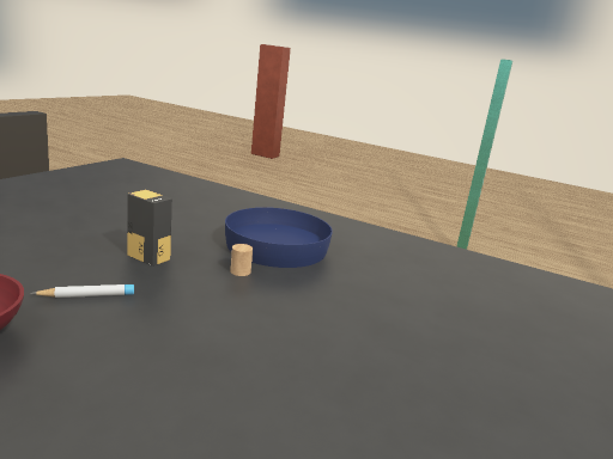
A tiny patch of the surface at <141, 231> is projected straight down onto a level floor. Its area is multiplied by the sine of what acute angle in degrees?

0 deg

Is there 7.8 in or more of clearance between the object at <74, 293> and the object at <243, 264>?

no

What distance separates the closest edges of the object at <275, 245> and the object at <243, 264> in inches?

0.6 in

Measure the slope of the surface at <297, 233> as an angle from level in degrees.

2 deg

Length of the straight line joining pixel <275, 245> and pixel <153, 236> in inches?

5.2 in

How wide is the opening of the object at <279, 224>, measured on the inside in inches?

5.1 in

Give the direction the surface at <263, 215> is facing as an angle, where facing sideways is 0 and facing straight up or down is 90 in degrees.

6 deg

